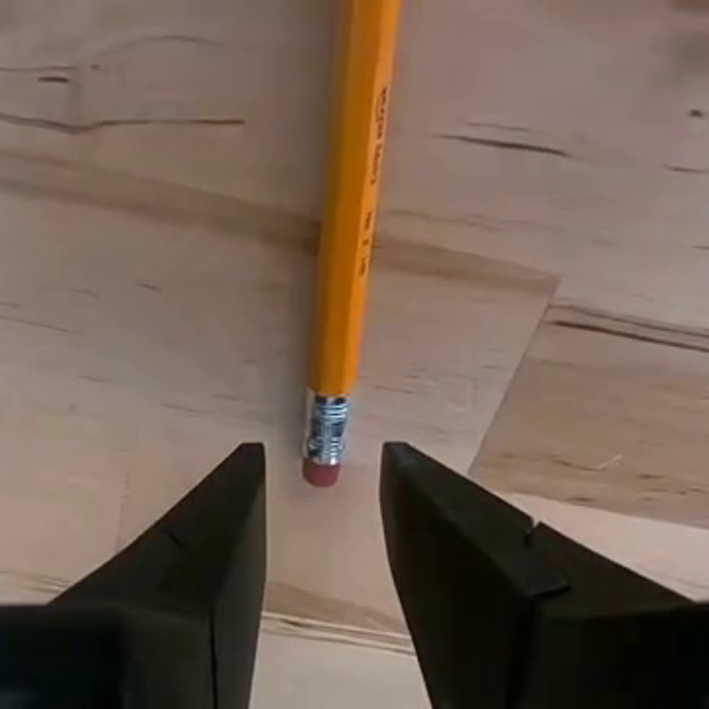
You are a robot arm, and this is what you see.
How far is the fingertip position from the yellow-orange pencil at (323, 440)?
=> 5mm, roughly.
